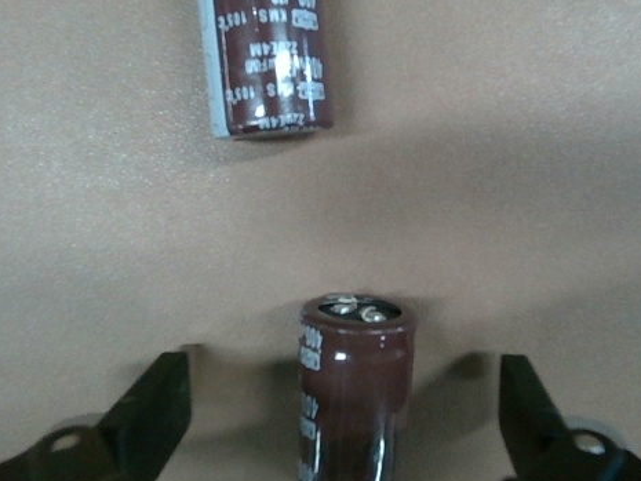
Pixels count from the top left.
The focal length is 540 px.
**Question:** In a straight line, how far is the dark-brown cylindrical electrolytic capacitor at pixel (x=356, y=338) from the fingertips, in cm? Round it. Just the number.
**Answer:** 5

